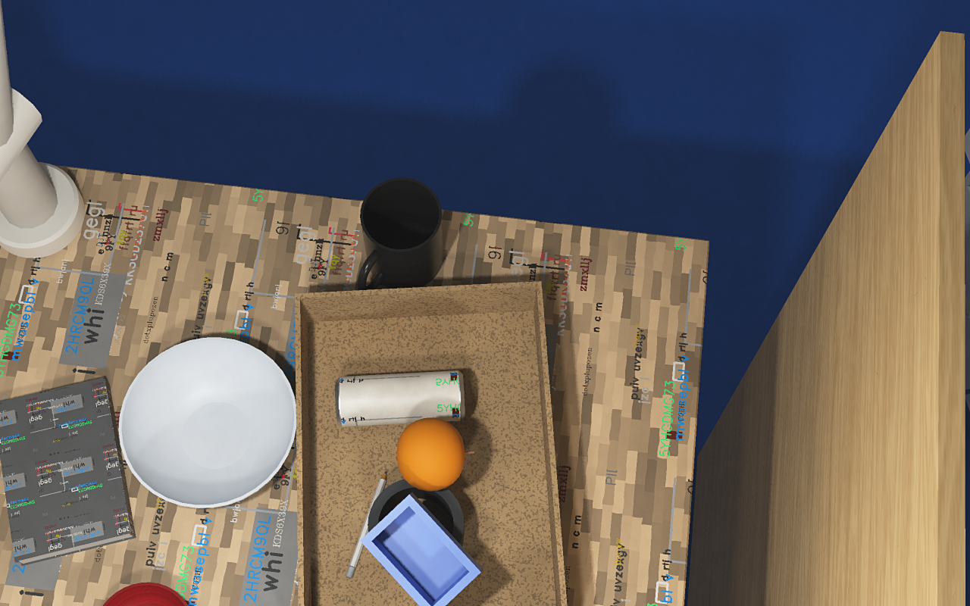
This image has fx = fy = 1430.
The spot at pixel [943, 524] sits 1.0 m from the camera.
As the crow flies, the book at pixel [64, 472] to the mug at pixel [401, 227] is 0.4 m.
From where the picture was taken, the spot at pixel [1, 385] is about 1.5 m away.
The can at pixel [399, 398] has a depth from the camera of 1.5 m.
